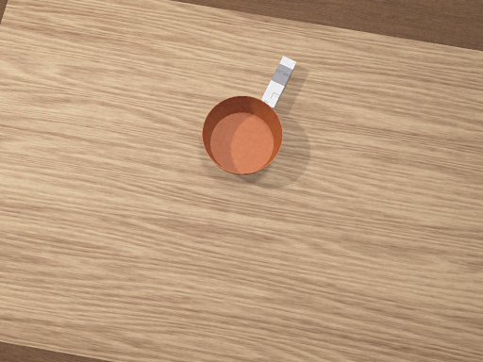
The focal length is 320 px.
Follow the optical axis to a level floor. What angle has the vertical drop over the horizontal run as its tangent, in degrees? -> 81
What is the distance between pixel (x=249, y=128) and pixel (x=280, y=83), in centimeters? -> 11
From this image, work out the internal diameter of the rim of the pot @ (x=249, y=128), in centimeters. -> 15
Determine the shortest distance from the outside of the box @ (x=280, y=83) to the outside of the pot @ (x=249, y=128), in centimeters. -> 1
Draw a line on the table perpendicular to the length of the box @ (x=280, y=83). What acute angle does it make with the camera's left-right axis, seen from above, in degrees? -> 22
